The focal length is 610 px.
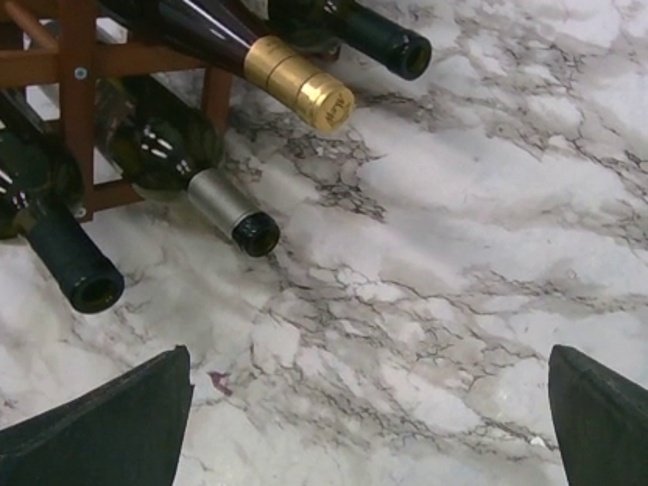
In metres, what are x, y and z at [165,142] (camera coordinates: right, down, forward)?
(-0.107, -0.068, 0.436)

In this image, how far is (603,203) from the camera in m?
0.395

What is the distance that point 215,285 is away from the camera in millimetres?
497

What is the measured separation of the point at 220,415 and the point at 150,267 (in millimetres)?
152

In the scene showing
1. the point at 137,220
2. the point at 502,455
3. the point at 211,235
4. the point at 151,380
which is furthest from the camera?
the point at 137,220

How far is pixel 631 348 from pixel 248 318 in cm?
27.2

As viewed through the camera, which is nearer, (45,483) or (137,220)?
(45,483)

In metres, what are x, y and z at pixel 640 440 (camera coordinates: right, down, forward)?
(0.047, 0.030, 0.085)

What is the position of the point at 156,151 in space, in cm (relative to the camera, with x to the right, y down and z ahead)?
(-11.3, -6.1, 43.5)

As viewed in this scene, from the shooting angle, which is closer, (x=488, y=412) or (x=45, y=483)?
(x=45, y=483)

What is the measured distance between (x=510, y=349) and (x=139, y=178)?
10.96 inches

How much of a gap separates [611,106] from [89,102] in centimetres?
35.7

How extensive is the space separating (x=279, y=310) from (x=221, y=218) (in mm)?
97

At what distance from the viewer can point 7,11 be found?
1.531 ft

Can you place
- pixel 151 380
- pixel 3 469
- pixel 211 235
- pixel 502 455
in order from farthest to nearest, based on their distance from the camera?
pixel 211 235 > pixel 502 455 > pixel 151 380 > pixel 3 469

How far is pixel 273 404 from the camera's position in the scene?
434mm

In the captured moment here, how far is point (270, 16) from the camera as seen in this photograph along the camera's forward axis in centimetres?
45.7

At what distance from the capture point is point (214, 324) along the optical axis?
48.3 cm

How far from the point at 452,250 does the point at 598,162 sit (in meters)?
0.117

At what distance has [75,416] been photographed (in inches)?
4.11

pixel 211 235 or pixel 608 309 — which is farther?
pixel 211 235

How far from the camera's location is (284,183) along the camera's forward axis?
20.14 inches

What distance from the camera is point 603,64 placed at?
1.433ft
